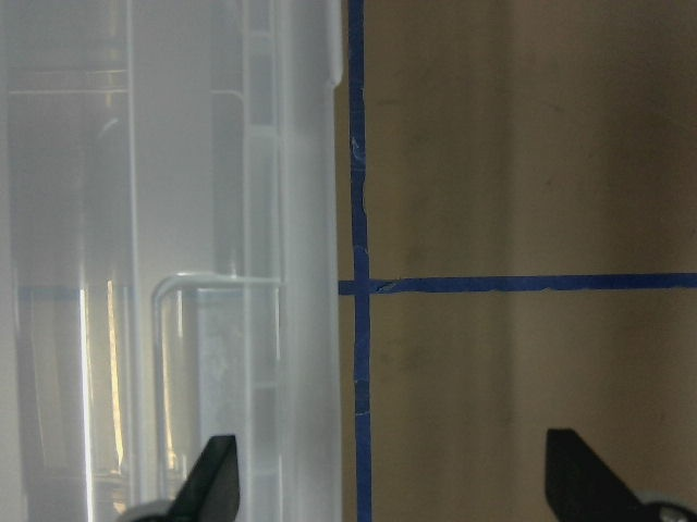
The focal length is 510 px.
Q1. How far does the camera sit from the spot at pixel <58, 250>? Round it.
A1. Roughly 30 cm

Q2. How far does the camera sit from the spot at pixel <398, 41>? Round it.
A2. Roughly 32 cm

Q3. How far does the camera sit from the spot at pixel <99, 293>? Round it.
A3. Roughly 30 cm

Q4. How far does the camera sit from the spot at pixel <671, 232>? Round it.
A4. Roughly 33 cm

